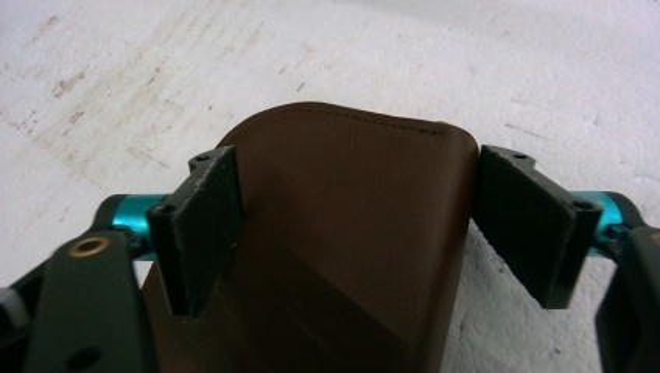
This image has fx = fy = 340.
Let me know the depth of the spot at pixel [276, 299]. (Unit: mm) 96
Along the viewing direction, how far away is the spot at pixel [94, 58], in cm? 20.0
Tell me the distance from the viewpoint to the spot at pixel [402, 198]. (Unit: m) 0.098
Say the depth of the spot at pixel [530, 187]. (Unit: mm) 76
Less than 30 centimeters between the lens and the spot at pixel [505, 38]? Yes
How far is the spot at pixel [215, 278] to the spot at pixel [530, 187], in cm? 7.9
